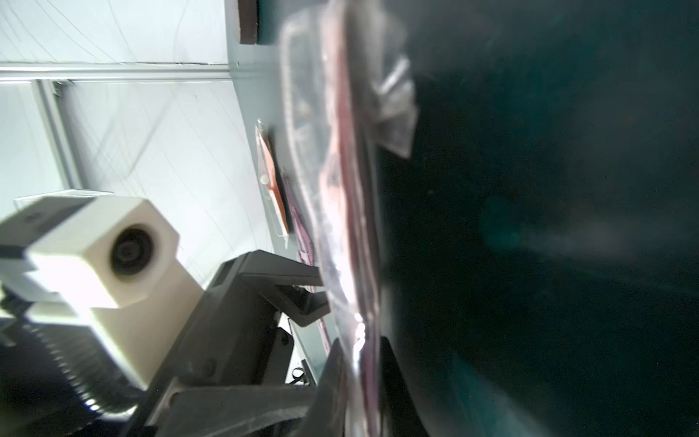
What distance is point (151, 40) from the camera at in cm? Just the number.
58.0
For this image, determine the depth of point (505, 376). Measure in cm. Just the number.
7.5
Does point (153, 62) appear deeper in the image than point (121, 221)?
yes
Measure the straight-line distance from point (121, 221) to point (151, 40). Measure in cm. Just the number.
73.9
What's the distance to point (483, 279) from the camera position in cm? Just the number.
7.5
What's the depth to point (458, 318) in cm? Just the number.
8.9
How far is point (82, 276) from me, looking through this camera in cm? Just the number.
8.3
